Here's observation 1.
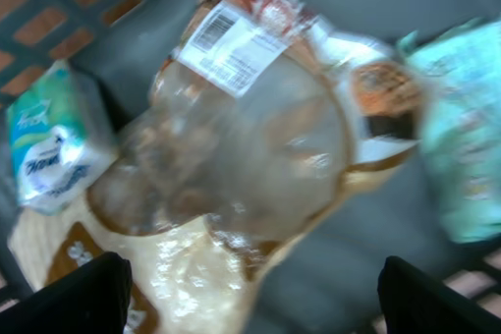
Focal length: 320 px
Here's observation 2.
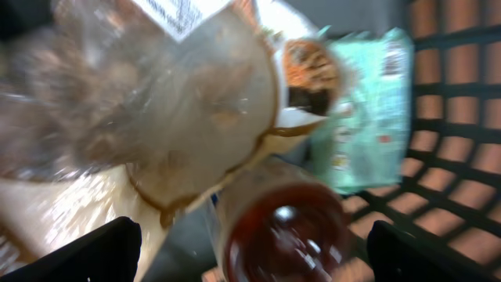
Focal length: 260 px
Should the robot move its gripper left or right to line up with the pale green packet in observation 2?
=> right
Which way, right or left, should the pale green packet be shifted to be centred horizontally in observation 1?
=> left
